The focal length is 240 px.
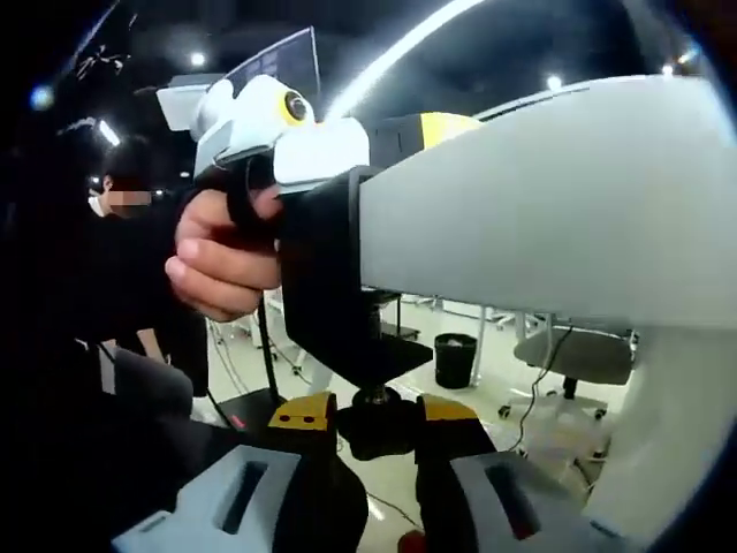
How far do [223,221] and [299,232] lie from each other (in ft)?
0.204

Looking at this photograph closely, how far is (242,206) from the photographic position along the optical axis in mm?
85

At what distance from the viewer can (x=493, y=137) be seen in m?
0.025

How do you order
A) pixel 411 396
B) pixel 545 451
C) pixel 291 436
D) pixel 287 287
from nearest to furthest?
1. pixel 291 436
2. pixel 287 287
3. pixel 545 451
4. pixel 411 396

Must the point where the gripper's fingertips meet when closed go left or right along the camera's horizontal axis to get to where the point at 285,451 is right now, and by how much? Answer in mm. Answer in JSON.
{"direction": "left", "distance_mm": 40}

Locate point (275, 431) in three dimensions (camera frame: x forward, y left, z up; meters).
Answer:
(0.065, 0.035, -0.052)

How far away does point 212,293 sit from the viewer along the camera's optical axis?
0.333ft

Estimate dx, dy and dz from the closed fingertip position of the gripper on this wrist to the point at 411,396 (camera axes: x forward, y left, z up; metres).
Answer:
(1.074, -0.166, -0.592)

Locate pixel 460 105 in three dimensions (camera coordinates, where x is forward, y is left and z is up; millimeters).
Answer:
(2520, -1076, 2282)

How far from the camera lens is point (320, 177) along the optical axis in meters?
0.074

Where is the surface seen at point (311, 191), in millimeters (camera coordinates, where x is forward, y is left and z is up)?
(68, 20, 26)

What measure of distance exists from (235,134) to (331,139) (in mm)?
63

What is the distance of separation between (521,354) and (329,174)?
2.991ft

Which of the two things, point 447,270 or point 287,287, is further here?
point 287,287

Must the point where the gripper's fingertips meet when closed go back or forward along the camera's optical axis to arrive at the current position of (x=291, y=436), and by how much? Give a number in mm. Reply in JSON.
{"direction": "back", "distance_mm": 63}

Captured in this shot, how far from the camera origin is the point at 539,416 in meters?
0.785

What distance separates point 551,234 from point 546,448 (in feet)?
3.528

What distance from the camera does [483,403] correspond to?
3.447 ft

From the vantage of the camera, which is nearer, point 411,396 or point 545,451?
point 545,451

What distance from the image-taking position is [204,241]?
3.70 inches

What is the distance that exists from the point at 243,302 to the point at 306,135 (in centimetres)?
8.7

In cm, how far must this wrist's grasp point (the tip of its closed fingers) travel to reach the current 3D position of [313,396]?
5.2

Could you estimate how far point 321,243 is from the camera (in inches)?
2.48

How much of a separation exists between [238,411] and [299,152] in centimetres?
110.4

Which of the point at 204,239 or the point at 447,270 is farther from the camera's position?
the point at 204,239

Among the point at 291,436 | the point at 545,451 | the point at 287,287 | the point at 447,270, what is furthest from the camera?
the point at 545,451

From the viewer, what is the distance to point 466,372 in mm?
1270
